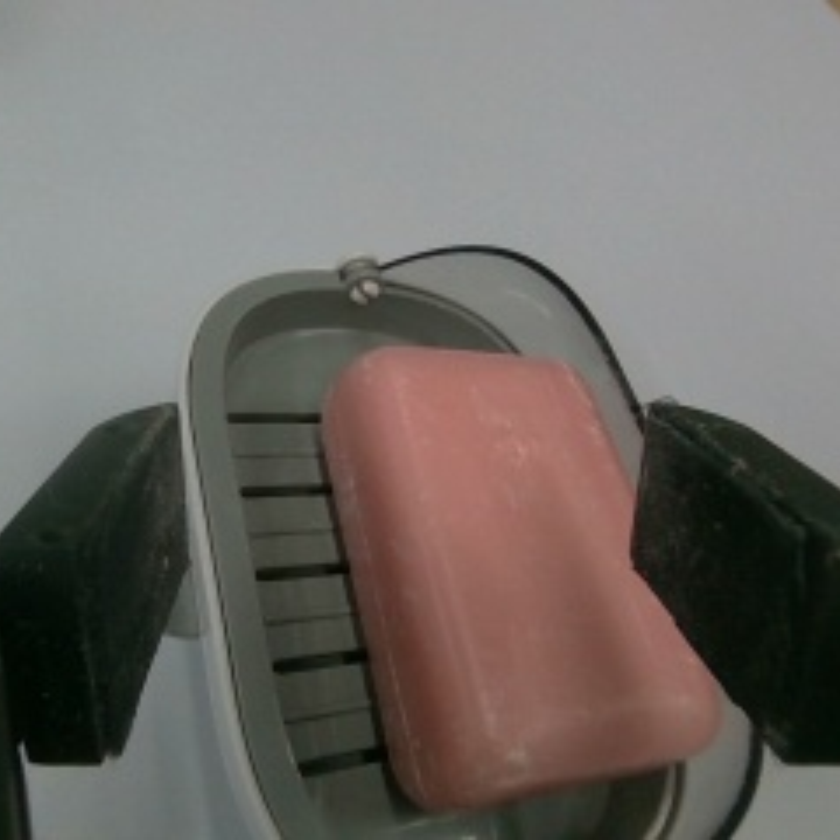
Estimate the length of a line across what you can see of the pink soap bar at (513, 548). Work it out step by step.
Actual size ≈ 7.0 cm
Edge pixels: (470, 355), (566, 782)
Size in the image = √((566 - 470)² + (782 - 355)²) = 438 px
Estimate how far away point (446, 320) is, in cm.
16.8
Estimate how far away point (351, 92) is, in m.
0.27
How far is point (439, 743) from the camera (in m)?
0.11
